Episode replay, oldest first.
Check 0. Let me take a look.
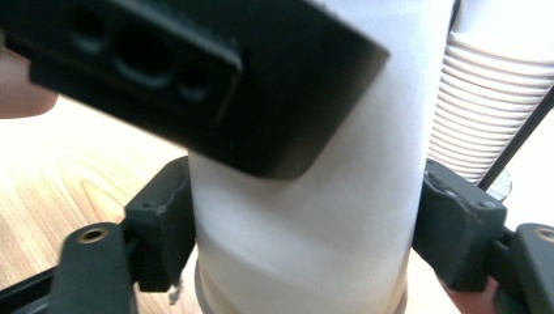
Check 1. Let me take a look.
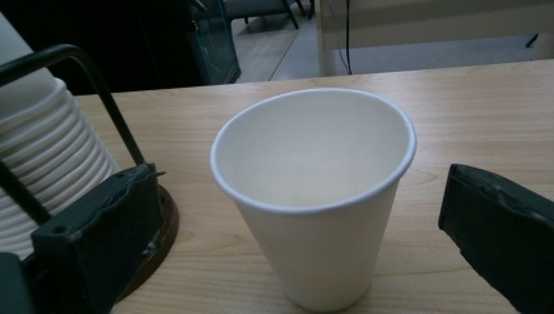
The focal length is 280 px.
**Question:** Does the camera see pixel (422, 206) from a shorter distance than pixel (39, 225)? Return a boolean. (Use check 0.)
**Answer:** true

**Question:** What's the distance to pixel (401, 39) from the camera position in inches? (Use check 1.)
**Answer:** It's roughly 50.4 in from the lens.

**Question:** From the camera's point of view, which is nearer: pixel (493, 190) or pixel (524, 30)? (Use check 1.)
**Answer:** Pixel (493, 190), by the look of it.

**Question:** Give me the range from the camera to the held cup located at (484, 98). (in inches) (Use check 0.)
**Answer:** It's 6.8 in away.

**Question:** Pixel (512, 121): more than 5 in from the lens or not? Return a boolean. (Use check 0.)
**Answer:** true

